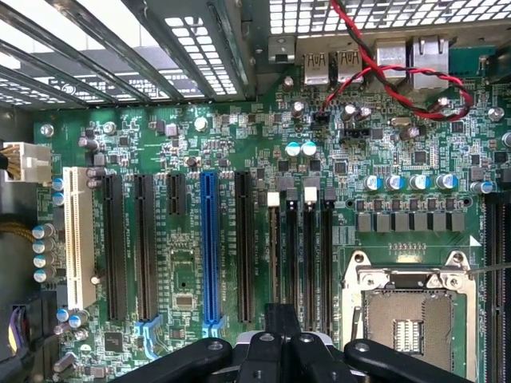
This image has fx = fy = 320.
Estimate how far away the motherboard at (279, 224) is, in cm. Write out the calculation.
True size: about 26.7 cm
Endpoints: (53, 225), (497, 224)
Apparent size = sqrt((497 - 53)^2 + (225 - 224)^2) = 444 px
Depth = focal length * true size / apparent size = 320 * 26.7 / 444 = 19.2 cm
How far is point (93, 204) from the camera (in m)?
0.199
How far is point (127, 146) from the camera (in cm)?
19.8
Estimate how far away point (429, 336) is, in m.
0.184
